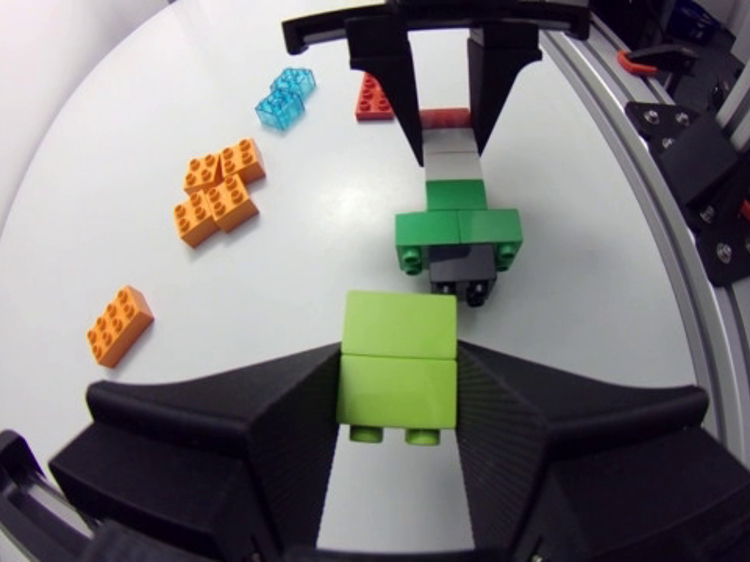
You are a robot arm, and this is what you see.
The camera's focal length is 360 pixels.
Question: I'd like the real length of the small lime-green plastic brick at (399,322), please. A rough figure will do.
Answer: close to 3 centimeters

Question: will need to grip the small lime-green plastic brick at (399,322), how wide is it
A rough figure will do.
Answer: Probably around 2 centimeters.

